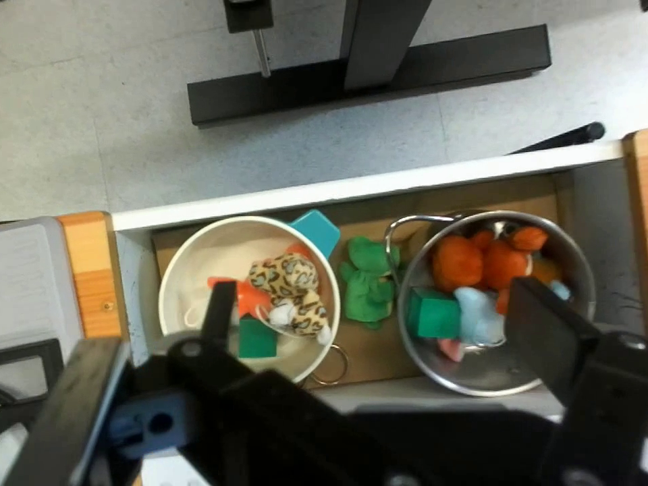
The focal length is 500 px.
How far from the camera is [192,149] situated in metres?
0.878

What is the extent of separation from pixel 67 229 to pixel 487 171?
0.880 feet

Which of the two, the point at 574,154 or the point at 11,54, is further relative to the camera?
the point at 11,54

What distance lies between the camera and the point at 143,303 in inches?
13.83

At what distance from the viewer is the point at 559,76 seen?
0.868 meters

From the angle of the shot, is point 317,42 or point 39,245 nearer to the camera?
point 39,245

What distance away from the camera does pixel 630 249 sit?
12.90 inches

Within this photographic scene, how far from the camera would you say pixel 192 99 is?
842 millimetres

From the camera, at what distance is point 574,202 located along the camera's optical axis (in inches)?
15.31

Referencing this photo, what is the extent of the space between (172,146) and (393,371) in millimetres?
640

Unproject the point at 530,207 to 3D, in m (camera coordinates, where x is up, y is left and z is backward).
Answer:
(0.027, -0.159, -0.395)

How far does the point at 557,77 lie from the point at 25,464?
3.153 ft

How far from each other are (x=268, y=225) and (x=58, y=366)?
15.5 centimetres

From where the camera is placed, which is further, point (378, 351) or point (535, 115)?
point (535, 115)

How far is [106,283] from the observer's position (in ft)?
1.008

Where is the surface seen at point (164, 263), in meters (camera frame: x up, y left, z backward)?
(-0.016, 0.126, -0.384)

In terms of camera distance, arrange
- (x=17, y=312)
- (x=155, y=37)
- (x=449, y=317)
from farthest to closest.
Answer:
1. (x=155, y=37)
2. (x=449, y=317)
3. (x=17, y=312)

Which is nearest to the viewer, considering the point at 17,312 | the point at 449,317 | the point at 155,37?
the point at 17,312

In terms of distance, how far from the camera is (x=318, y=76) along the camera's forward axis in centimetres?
84.0

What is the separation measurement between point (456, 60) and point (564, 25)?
0.654 ft

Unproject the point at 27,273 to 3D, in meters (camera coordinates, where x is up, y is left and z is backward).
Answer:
(-0.019, 0.182, -0.293)

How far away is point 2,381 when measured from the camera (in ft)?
0.953

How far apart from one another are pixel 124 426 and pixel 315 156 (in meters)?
0.808
